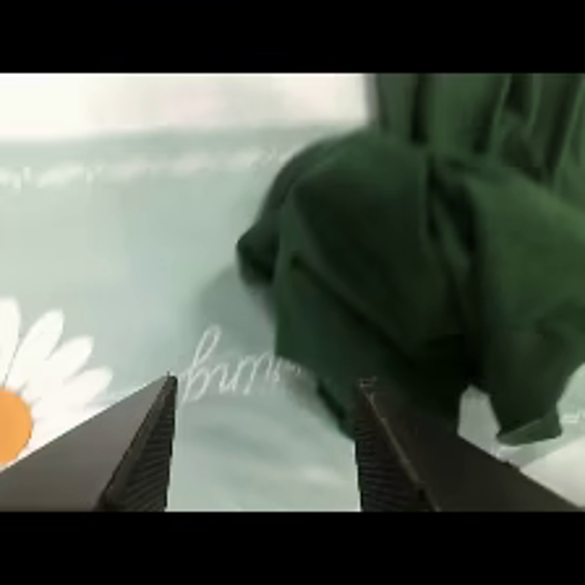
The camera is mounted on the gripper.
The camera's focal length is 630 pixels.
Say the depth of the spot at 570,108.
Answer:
About 483 millimetres.
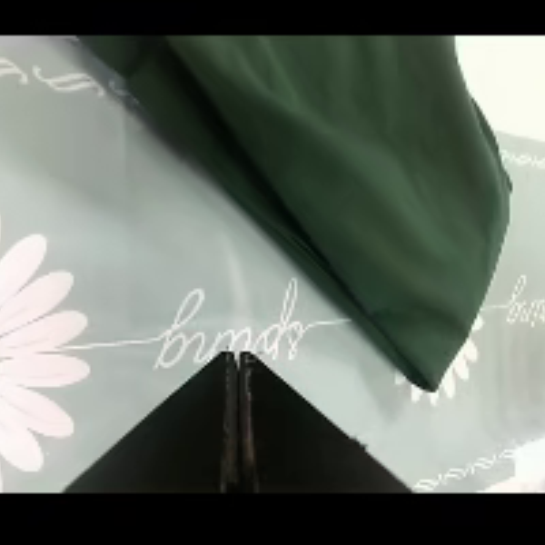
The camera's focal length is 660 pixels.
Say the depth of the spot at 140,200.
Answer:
About 300 millimetres.
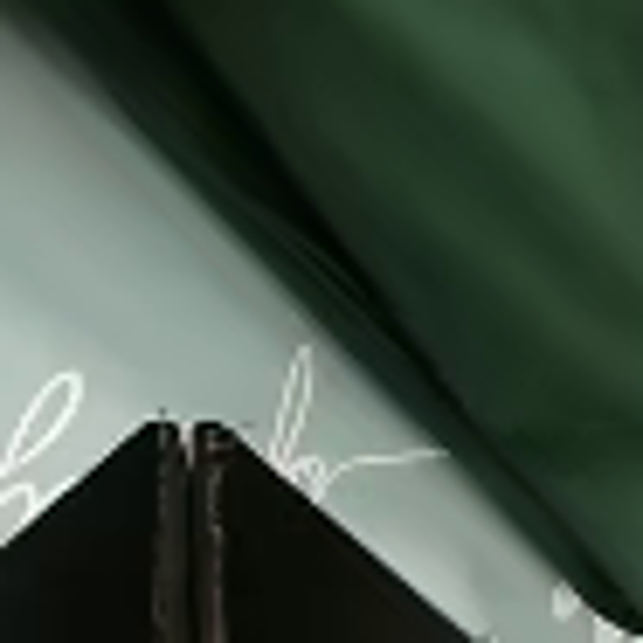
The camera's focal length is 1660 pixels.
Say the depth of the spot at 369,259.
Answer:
About 365 millimetres.
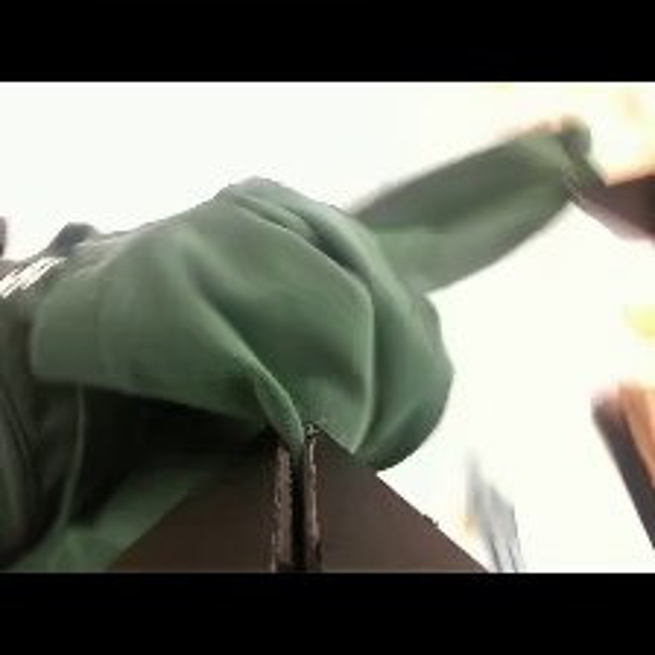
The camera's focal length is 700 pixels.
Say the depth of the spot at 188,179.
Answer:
About 600 millimetres.
